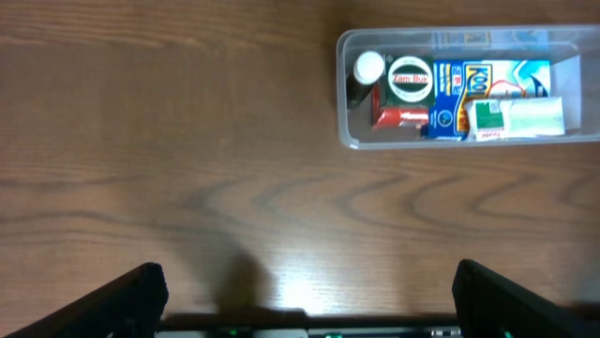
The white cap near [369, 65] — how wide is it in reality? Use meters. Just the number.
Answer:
0.03
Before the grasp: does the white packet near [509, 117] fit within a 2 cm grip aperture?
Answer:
no
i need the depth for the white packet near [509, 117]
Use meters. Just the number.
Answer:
0.39
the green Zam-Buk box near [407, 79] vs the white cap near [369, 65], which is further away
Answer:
green Zam-Buk box
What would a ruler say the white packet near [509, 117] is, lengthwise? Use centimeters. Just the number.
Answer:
13
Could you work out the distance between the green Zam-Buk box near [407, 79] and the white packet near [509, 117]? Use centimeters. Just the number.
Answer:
14
